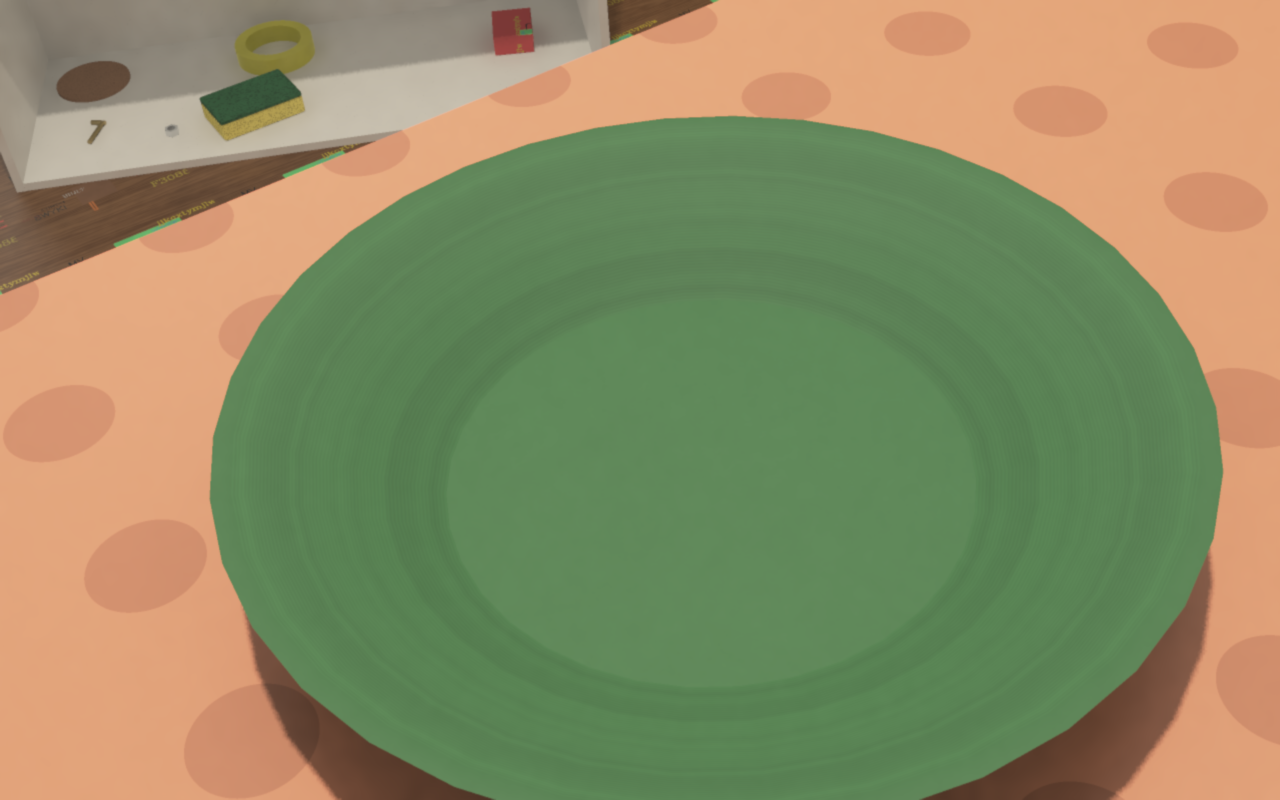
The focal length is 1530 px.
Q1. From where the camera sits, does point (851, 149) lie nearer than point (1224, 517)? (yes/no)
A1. no

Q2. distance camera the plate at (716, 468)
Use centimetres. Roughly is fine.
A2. 25cm

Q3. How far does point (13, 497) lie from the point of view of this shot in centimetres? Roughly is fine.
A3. 26cm

